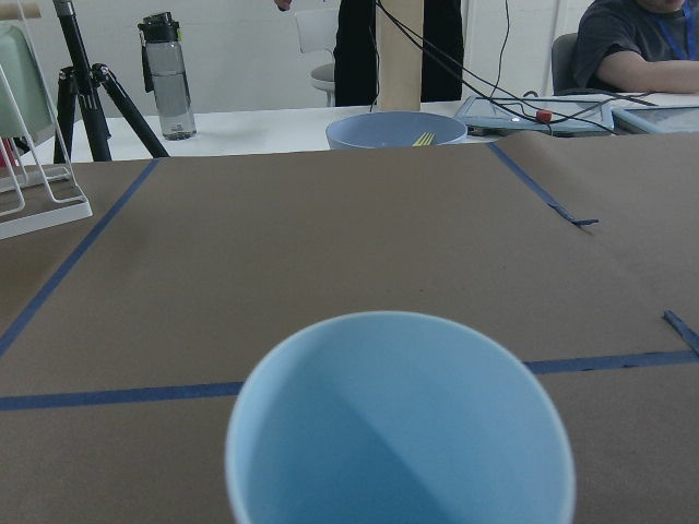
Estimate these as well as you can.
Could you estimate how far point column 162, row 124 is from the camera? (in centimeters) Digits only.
102.6
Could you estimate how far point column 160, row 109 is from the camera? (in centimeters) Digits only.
101.0
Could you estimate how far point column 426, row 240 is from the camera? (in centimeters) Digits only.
40.4
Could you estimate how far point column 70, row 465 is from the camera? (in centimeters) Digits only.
22.9
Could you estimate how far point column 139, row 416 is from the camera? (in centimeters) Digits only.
25.3
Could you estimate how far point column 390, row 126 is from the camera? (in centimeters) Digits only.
78.6
